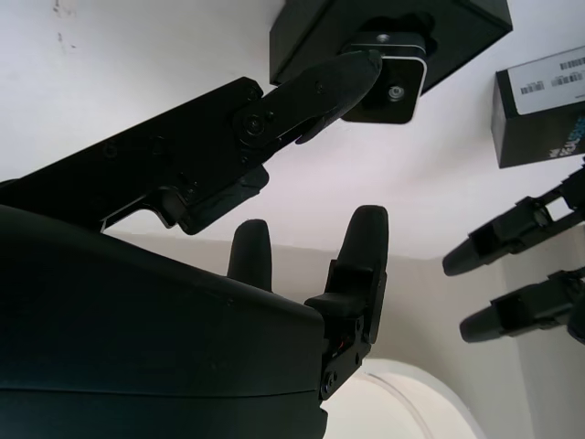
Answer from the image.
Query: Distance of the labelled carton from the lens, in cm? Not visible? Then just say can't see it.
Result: 23.6
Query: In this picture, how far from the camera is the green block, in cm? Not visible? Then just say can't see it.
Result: can't see it
